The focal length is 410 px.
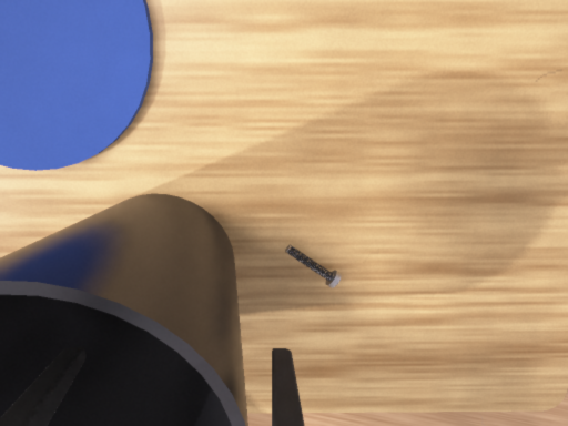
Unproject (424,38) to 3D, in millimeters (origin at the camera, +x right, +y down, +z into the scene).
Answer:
(51, -63, 147)

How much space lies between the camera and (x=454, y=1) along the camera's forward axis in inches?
5.64

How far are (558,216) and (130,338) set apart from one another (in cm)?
18.7

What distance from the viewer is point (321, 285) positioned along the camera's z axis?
183mm

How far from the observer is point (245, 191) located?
0.167 m

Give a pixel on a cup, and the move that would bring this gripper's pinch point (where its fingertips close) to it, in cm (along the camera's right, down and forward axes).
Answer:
(145,285), offset (0.0, -2.4, -2.7)

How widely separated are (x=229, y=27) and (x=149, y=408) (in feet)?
0.456

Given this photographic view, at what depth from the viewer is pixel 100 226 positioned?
114mm

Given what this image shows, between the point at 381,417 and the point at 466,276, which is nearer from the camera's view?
the point at 466,276

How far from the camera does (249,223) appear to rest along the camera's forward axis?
6.78 inches

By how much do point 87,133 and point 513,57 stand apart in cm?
16.1

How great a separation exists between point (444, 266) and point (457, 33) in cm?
9.5

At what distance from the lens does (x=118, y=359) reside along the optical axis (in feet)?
0.529

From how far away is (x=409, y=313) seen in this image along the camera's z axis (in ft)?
0.619

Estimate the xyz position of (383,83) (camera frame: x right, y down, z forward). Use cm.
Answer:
(3.7, -4.8, 15.3)

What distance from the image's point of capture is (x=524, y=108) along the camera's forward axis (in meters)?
0.156

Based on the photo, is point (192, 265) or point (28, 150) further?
point (28, 150)

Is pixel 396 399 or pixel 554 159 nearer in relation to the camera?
pixel 554 159

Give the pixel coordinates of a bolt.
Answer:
(315, 266)

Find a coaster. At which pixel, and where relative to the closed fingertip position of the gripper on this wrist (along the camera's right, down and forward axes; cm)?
(70, 78), offset (-4.8, -8.8, 3.2)
